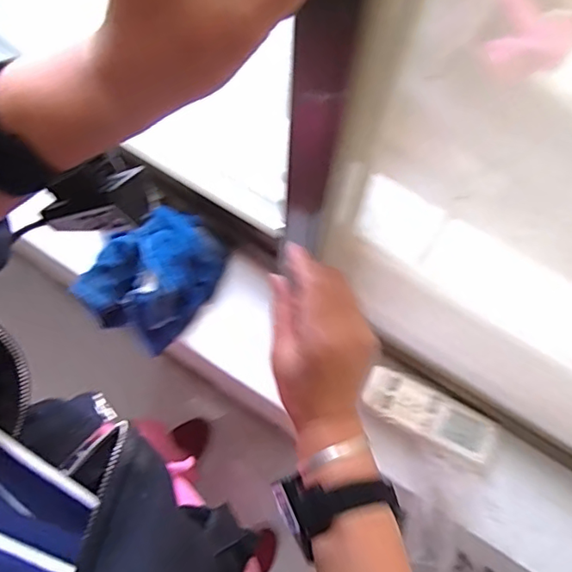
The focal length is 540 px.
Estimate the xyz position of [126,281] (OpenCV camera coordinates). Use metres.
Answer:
(-0.181, -0.005, 0.613)

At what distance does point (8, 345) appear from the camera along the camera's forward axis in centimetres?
30.3

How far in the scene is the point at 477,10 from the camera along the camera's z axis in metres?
1.110

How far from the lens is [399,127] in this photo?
1.212 meters

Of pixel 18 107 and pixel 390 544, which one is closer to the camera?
pixel 18 107

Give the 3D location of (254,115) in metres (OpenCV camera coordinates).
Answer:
(-0.036, -0.198, 0.627)

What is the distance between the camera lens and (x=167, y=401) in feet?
4.444

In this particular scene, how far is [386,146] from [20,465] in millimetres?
1098

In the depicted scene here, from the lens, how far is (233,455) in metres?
1.396

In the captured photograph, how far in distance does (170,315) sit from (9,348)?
311mm

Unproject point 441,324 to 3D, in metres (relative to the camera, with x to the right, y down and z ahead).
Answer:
(0.169, 0.042, 0.588)

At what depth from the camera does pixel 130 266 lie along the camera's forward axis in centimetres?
61.4

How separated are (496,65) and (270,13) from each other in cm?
104.3

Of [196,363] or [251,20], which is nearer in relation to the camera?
[251,20]

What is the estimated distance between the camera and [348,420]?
1.360 feet

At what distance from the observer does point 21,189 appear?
291mm

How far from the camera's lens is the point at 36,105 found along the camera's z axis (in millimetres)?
251

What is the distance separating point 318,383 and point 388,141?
947 mm

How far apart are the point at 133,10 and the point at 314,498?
1.156ft

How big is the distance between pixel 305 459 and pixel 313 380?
6.1 centimetres

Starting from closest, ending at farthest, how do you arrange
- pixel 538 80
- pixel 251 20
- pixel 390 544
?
pixel 251 20
pixel 390 544
pixel 538 80

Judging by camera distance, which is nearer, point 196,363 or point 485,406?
point 485,406

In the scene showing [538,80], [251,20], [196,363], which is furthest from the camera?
[196,363]
